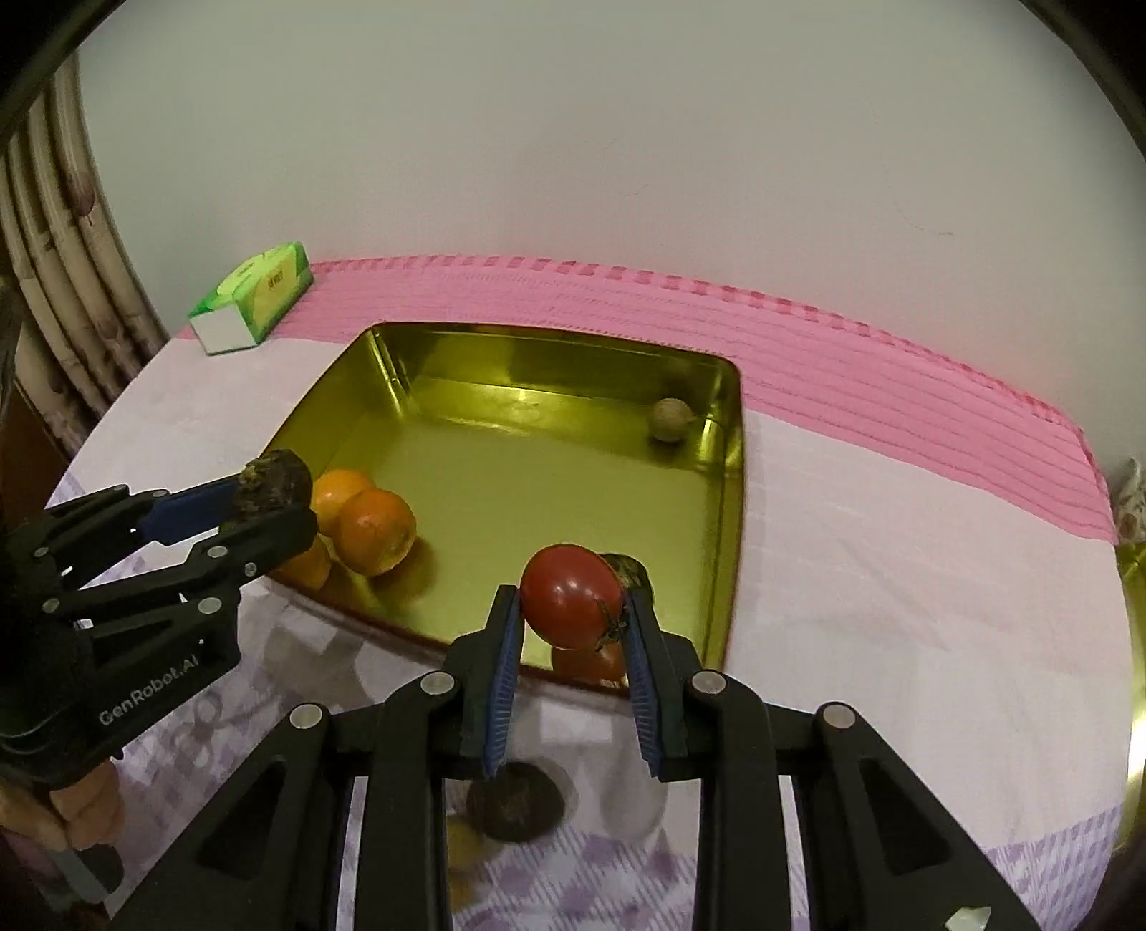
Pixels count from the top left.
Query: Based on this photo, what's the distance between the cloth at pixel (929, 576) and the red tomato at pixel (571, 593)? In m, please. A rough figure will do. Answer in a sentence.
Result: The red tomato at pixel (571, 593) lies at a distance from the cloth at pixel (929, 576) of about 0.22 m.
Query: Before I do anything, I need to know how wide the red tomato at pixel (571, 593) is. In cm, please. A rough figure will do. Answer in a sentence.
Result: For the red tomato at pixel (571, 593), the width is 3 cm.
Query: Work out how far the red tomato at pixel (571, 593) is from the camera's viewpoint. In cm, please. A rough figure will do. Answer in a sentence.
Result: The estimated depth of the red tomato at pixel (571, 593) from the camera is 11 cm.
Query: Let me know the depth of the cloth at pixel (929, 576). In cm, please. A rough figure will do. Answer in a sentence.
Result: The depth of the cloth at pixel (929, 576) is 19 cm.
